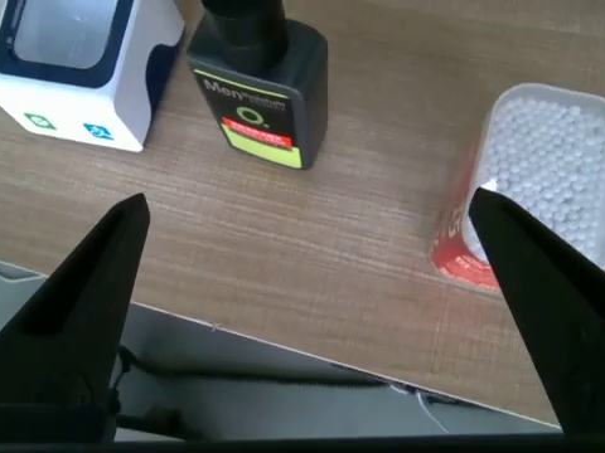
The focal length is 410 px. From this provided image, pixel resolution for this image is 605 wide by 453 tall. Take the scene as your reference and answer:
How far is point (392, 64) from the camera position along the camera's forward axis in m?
0.303

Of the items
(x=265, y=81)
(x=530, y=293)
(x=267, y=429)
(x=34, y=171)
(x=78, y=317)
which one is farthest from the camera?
(x=267, y=429)

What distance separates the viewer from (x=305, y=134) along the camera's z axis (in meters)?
0.214

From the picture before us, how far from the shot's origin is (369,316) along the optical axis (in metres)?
0.258

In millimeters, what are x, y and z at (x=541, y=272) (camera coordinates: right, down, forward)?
(52, 10, 93)

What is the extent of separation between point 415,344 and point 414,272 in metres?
0.044

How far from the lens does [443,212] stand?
0.893 ft

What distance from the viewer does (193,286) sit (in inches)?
10.56

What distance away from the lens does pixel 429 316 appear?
0.842 ft

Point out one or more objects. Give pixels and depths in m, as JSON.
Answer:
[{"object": "tub", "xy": [556, 176], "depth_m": 0.174}, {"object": "bottle", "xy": [257, 93], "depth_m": 0.187}]

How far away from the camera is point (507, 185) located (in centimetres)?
17.7

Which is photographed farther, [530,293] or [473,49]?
[473,49]

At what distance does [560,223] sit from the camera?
0.170 metres

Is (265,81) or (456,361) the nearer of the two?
(265,81)

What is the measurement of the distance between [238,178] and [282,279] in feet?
0.254

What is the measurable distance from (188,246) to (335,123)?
0.133 metres

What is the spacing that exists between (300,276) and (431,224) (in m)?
0.091

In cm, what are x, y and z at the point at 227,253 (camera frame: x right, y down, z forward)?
(-5.0, 1.8, 27.3)
